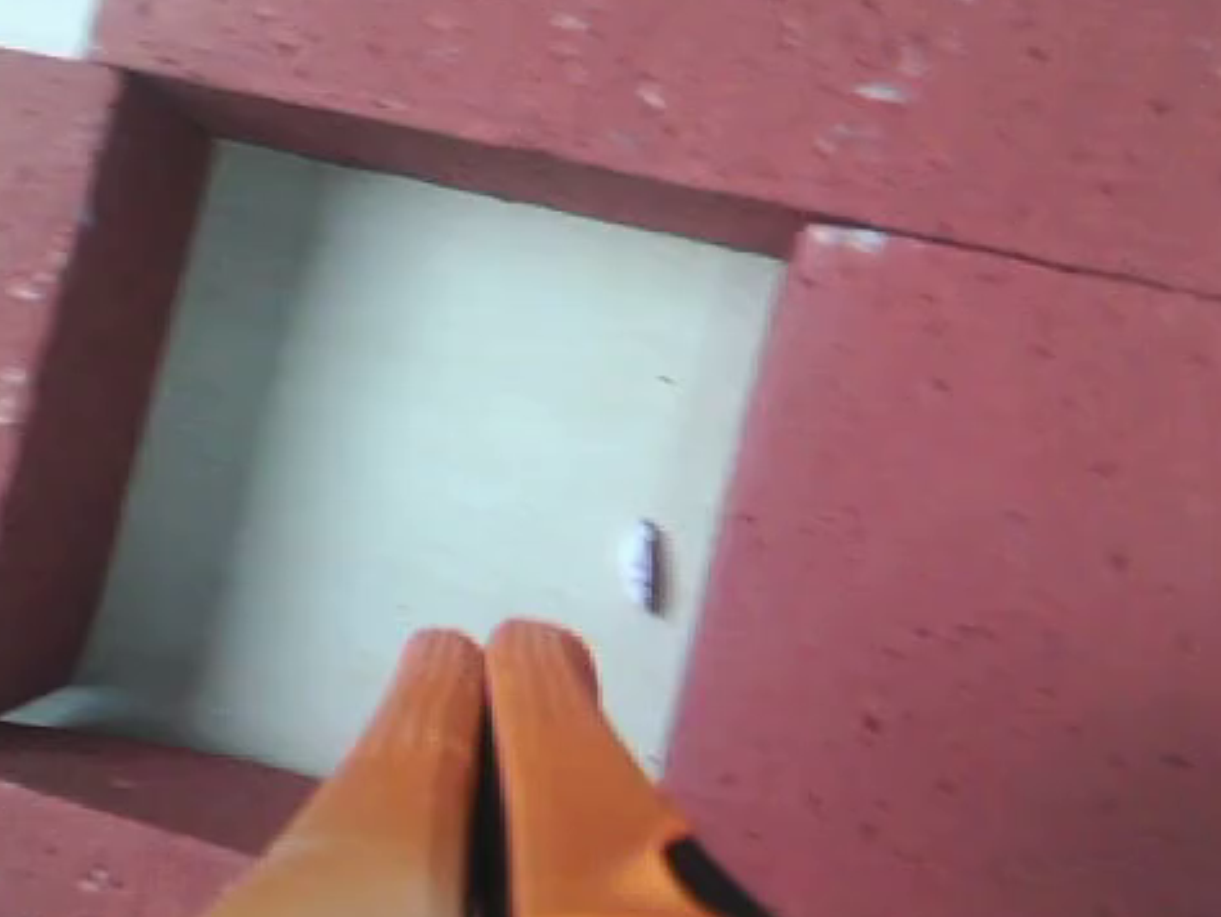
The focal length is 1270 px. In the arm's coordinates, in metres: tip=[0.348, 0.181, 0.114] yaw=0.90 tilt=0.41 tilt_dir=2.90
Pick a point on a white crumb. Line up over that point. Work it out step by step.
White crumb: pixel (647, 567)
Where the gripper would land: (596, 554)
Error right in the picture ~ 0.010 m
Error up in the picture ~ -0.002 m
Picture right, in the arm's axes = (cos(yaw), sin(yaw)) = (cos(0.90), sin(0.90)) = (0.622, 0.783)
Picture up, in the arm's axes = (-sin(yaw), cos(yaw)) = (-0.783, 0.622)
Move = error right * picture right + error up * picture up = 0.010 * (0.622, 0.783) + (-0.002) * (-0.783, 0.622) = (0.008, 0.007) m
Target = tip + move = (0.348, 0.181) + (0.008, 0.007) = (0.356, 0.188) m
Distance to move = sqrt(0.008**2 + 0.007**2) = 0.011 m
Lined up before moving (within 0.02 m)? 0.011 < 0.02, so yes
